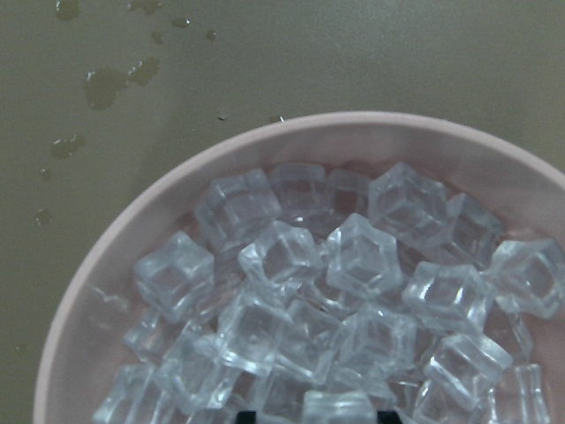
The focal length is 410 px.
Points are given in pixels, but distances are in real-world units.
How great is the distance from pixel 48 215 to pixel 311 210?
0.151m

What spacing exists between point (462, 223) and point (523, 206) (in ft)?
0.069

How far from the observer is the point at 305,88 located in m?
0.214

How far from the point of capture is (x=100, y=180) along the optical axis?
219 millimetres

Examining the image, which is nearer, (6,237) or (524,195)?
(524,195)

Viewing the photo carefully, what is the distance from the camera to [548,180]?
11.7 centimetres

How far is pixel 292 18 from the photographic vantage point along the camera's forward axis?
8.36 inches

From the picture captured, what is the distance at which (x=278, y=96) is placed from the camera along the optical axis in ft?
0.703

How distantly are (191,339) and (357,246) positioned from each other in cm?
7.3

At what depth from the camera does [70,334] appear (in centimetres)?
12.7

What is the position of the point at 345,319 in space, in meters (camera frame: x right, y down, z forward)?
(0.024, 0.043, 0.160)

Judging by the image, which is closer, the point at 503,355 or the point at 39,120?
the point at 503,355

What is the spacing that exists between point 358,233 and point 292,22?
122 mm

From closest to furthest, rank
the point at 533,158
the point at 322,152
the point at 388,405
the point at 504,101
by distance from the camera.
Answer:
1. the point at 533,158
2. the point at 322,152
3. the point at 388,405
4. the point at 504,101

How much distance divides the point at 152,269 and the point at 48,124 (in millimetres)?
123

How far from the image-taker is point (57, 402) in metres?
0.128

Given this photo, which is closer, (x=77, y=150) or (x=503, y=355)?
(x=503, y=355)

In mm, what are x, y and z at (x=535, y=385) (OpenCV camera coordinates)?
(99, 69, 159)

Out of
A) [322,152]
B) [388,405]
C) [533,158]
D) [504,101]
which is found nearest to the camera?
[533,158]

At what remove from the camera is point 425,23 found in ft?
0.691

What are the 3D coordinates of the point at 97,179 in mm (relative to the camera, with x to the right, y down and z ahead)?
(-100, -17, 219)

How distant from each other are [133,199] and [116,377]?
9.7cm

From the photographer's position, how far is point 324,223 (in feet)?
0.523
